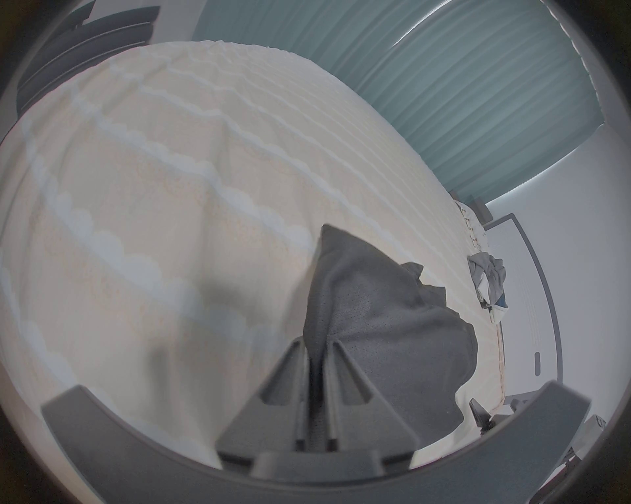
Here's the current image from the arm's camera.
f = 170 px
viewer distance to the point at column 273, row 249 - 0.115 m.
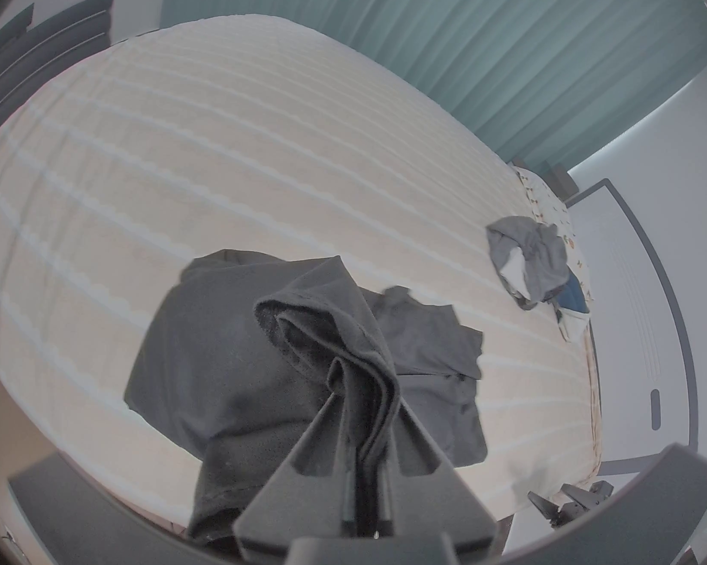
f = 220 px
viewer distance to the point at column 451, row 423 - 0.242 m.
